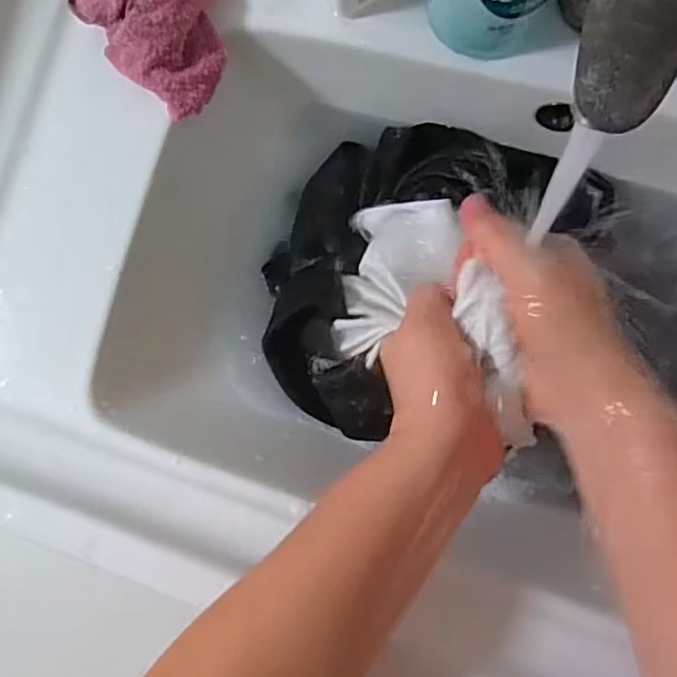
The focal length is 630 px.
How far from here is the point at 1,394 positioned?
1.312 ft

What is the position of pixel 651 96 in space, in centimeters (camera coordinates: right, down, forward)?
(11.7, -9.1, 24.0)

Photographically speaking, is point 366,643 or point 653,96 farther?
point 366,643

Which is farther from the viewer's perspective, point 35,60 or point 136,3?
point 35,60

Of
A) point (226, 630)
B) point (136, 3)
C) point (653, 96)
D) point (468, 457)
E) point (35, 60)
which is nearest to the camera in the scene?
point (653, 96)

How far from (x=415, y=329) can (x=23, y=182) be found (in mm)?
284

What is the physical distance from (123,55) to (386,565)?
1.101 ft

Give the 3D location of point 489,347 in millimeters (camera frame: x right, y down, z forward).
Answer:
(79, 4, 340)

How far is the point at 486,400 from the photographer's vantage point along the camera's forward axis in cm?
34.5

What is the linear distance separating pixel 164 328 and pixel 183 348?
2.0cm

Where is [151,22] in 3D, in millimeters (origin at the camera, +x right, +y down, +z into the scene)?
(-114, -194, 365)

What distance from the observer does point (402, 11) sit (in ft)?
1.285

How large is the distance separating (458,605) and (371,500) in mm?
114

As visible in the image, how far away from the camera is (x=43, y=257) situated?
0.416m

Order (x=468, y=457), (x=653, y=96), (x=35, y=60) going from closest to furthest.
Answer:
(x=653, y=96), (x=468, y=457), (x=35, y=60)

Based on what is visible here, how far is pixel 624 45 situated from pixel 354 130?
0.251 meters

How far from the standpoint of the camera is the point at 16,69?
1.307ft

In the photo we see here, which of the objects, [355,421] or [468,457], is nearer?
[468,457]

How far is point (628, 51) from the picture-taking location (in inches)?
9.45

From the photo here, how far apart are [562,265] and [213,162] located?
9.56 inches

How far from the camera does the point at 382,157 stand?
43.6 centimetres

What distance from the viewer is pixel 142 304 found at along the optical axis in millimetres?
420

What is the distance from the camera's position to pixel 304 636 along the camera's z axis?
28.4 cm
